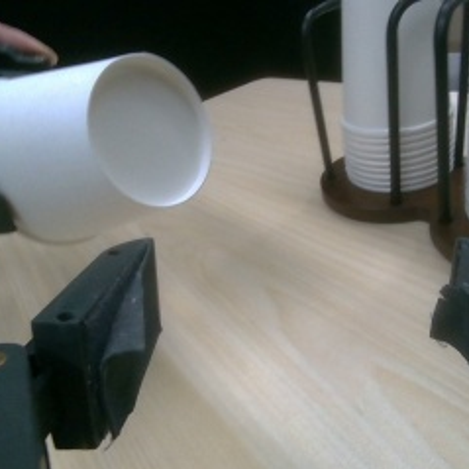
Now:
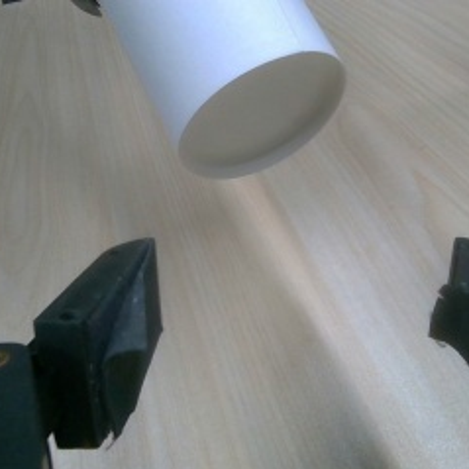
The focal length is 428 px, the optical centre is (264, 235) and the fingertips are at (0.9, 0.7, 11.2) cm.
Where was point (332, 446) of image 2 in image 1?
out of view
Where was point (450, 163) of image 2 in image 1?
[294, 273]
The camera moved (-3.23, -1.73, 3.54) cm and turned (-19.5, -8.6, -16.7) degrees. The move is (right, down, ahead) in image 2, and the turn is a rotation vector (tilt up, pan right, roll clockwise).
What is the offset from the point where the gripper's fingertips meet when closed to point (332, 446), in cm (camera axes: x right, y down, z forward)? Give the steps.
Match in image 1: out of view, so can't triangulate
Depth ≈ 13.6 cm
Right of the camera = (x - centre x) × depth / focal length = (332 - 264) × 13.6 / 428 = 2.2 cm
Down from the camera = (y - centre y) × depth / focal length = (446 - 235) × 13.6 / 428 = 6.7 cm
From the fingertips = (right, down, depth) - fingertips = (2.2, 6.7, 13.6) - (0.9, 0.7, 11.2) = (1.3, 6.0, 2.4) cm
If I closed now, would that point be between the fingertips? no
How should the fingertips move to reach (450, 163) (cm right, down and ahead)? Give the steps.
Match in image 1: (294, 273)
Lens distortion: small
Corrected for the turn = (294, 273) rotated by (19.5, 8.6, 16.7) degrees = (370, 143)
Disparity in x = 370 - 450 = -80 px
Pixels from centre = 370 - 264 = 106 px
Depth = (focal length × move right - pixels from centre × move ahead) / disparity = (428 × (-3.23) - 106 × 3.54) / (-80) = (-1382.44 - 375.24) / (-80) = -1757.68 / (-80) = 22.0 cm
Right of the camera = (x - centre x) × depth / focal length = (450 - 264) × 22.0 / 428 = 9.6 cm
Down from the camera = (y - centre y) × depth / focal length = (163 - 235) × 22.0 / 428 = -3.7 cm
From the fingertips = (right, down, depth) - fingertips = (9.6, -3.7, 22.0) - (0.9, 0.7, 11.2) = (8.7, -4.4, 10.8) cm
If I closed now, would that point be between the fingertips? no
